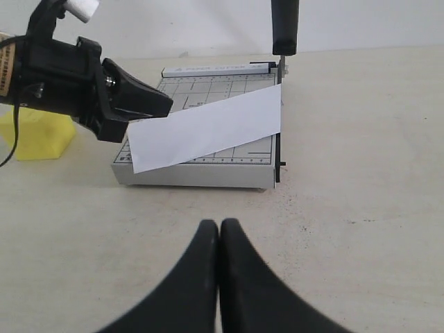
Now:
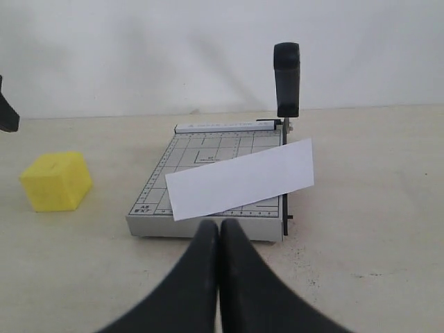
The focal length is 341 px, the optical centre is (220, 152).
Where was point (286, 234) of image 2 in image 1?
[278, 181]
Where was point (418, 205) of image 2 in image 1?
[416, 150]
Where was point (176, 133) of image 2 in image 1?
[163, 77]
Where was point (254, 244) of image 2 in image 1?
[245, 191]
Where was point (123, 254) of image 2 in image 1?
[110, 202]
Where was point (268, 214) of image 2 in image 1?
[260, 161]
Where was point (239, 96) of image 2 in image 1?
[231, 37]
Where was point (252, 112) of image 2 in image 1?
[245, 54]
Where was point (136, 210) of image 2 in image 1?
[121, 158]
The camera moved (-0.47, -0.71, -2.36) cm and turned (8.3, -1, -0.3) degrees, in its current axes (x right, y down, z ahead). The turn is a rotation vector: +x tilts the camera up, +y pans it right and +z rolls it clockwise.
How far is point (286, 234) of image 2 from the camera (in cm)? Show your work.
In image 1: (278, 181)
Lens distortion: small
Without the rotation = (278, 181) rotated by (-8.3, 1, 0.3) degrees = (285, 232)
Disparity in y = 232 − 234 = -2 px, too small to triangulate
Depth ≈ 37.0 cm
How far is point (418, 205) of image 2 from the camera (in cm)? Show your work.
In image 1: (416, 150)
Lens distortion: small
Without the rotation = (416, 150) rotated by (-8.3, 1, 0.3) degrees = (426, 201)
Disparity in x = 426 − 418 = 8 px, too small to triangulate
Depth ≈ 40.2 cm
